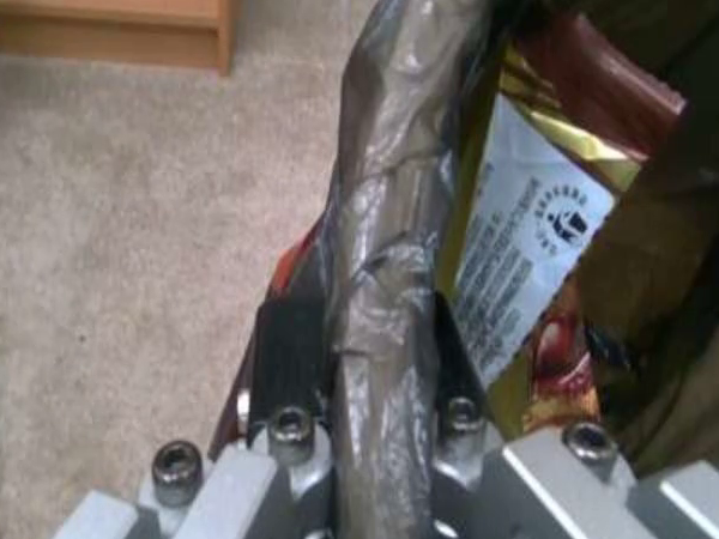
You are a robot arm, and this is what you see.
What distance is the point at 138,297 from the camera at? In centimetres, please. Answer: Approximately 63.4 centimetres.
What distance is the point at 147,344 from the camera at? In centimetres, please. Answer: About 59.8 centimetres.
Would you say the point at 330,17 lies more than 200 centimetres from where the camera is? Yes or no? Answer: No
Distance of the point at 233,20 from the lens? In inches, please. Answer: The depth is 37.7 inches.
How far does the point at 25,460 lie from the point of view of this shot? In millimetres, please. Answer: That's 503 millimetres.
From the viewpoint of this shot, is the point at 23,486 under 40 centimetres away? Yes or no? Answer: No
